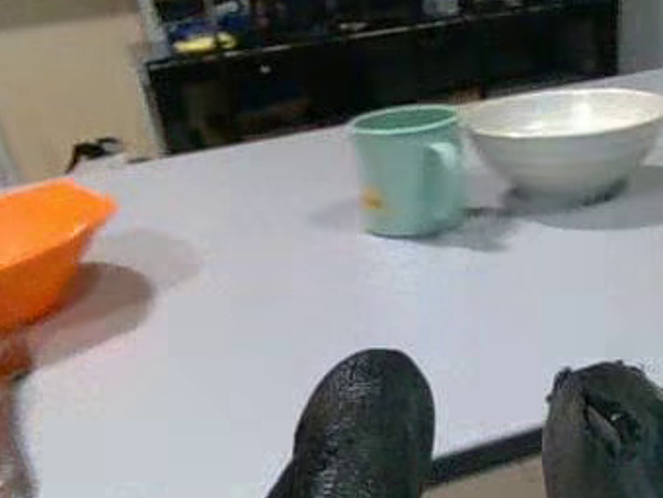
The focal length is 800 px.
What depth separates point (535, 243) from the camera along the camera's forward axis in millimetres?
521

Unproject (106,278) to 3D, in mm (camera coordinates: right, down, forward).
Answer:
(-156, 22, 578)

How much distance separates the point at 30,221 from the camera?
0.595m

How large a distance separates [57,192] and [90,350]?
17.1 centimetres

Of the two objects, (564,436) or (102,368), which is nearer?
(564,436)

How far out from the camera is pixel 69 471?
36.0 centimetres

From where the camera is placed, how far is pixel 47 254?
47.7 centimetres

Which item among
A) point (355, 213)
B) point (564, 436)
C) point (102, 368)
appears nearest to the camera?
point (564, 436)

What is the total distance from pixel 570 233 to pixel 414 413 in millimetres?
466

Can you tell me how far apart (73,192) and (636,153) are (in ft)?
1.316

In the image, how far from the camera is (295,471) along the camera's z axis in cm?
7.2

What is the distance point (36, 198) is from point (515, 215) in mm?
345

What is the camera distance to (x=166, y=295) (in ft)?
1.743

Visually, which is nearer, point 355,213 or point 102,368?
point 102,368

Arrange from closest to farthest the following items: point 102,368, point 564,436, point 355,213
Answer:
point 564,436 < point 102,368 < point 355,213

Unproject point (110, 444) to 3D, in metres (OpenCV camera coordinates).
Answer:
(-0.102, 0.091, 0.376)

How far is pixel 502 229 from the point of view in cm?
55.2

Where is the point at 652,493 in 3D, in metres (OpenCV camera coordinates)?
(0.027, 0.021, 0.063)

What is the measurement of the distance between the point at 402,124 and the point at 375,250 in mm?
110

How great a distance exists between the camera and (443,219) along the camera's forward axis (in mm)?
560

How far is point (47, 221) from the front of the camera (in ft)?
1.938

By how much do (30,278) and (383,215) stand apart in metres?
0.232
